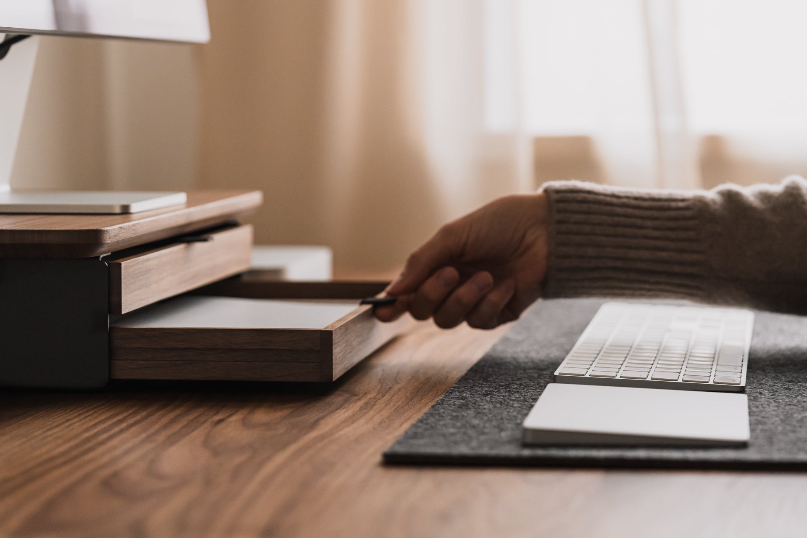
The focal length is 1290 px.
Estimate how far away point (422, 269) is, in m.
0.886
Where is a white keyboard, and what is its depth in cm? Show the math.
Position in the image: (663, 348)
Opposite edges: (569, 352), (750, 343)
Size in pixels = √((750 - 569)² + (352 - 343)²) = 181 px
True size ≈ 11.4 cm
Depth = focal length · true size / size in pixels = 1290 · 11.4 / 181 = 81.2 cm
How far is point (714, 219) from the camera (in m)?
0.881
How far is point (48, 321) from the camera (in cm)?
74.0
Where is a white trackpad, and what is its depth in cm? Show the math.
Position in the image: (635, 417)
Opposite edges: (527, 415), (746, 418)
Size in pixels = √((746 - 527)² + (418 - 415)²) = 219 px
True size ≈ 11.3 cm
Depth = focal length · true size / size in pixels = 1290 · 11.3 / 219 = 66.6 cm
